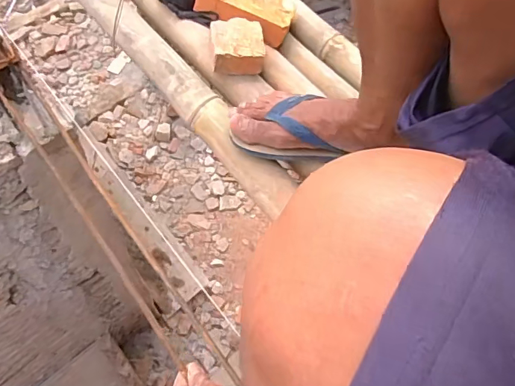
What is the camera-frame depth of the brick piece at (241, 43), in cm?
67.6
